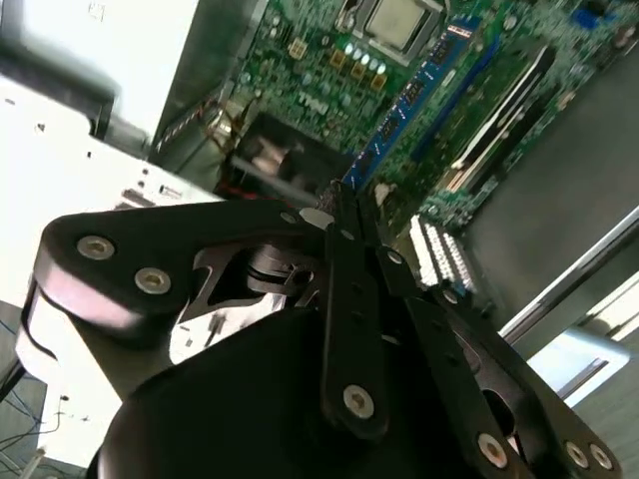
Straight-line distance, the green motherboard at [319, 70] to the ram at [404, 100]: 161 mm.
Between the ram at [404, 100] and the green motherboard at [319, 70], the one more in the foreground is the ram.
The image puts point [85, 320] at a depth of 71 mm.
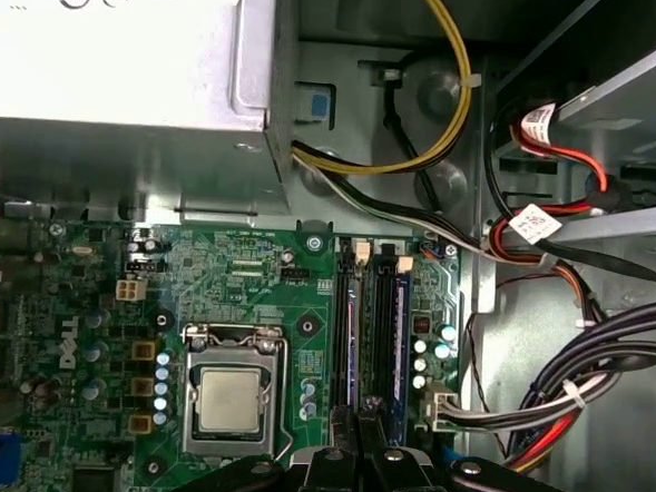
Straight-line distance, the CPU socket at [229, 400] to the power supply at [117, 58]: 174 mm.
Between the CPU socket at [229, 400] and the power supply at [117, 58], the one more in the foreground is the power supply.
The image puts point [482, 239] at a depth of 227 mm.
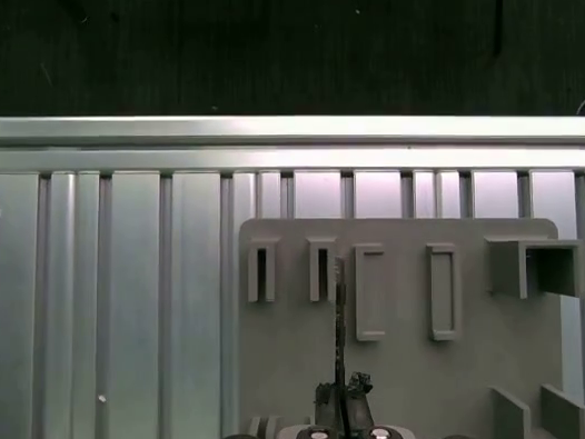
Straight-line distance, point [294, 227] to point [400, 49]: 963 mm.
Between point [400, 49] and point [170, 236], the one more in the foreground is point [170, 236].
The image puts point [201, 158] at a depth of 290 mm.
